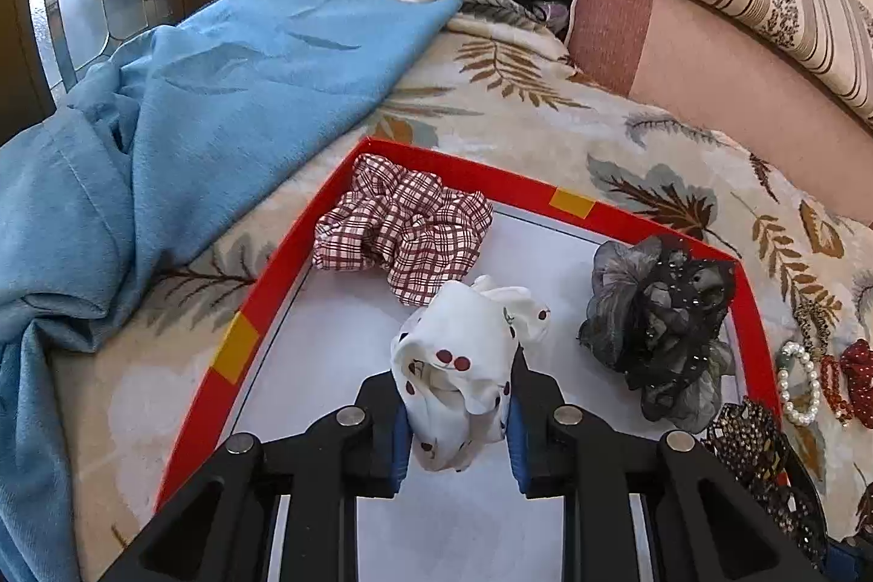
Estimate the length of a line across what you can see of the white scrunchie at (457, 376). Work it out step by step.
Actual size: about 3.1 cm
Edge pixels: (391, 344), (509, 392)
Apparent size = sqrt((509 - 391)^2 + (392 - 344)^2) = 127 px
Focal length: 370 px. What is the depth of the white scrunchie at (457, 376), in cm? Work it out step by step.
Depth = focal length * actual size / apparent size = 370 * 3.1 / 127 = 9.0 cm
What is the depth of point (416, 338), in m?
0.086
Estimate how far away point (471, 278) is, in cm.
18.2
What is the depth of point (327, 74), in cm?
29.6
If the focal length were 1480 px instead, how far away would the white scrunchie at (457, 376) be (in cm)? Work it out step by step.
Depth = focal length * actual size / apparent size = 1480 * 3.1 / 127 = 36.1 cm
